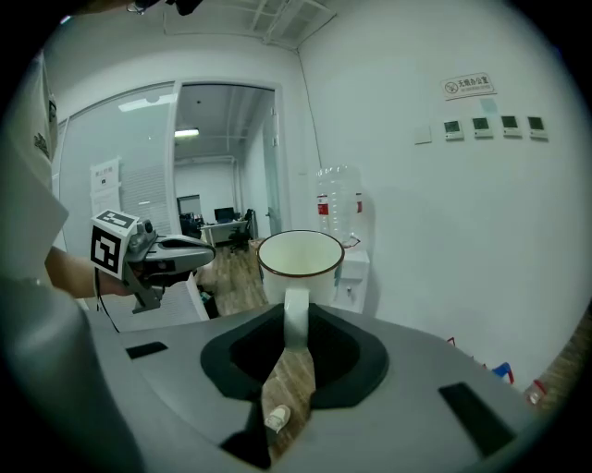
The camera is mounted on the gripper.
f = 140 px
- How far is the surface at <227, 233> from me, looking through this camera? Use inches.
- About 158.3 inches.
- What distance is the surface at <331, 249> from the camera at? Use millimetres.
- About 129 millimetres.
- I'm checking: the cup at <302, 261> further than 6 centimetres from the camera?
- Yes.
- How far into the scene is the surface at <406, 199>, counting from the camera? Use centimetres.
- About 60.6 centimetres.
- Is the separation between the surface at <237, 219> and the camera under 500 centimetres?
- Yes.
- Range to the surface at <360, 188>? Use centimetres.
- About 66.9 centimetres.
